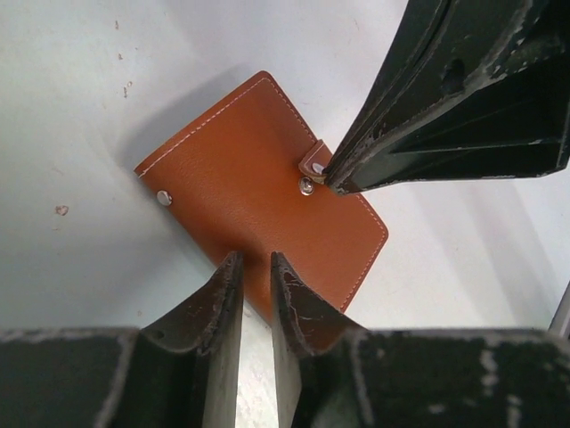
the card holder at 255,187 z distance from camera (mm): 167
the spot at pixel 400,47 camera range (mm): 118
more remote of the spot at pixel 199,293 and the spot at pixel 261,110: spot at pixel 261,110
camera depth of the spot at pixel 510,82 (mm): 117
